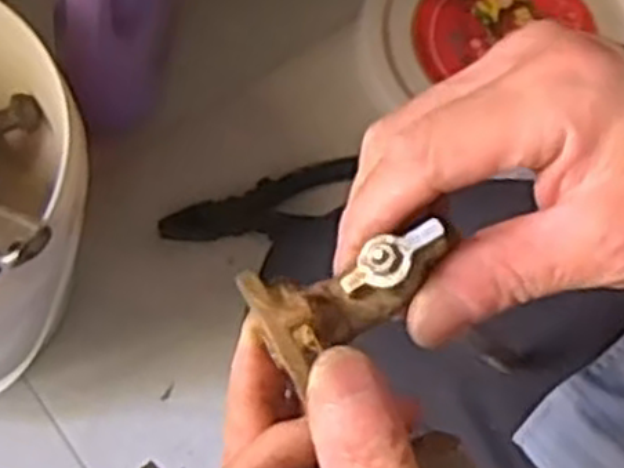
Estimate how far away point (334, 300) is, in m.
0.271
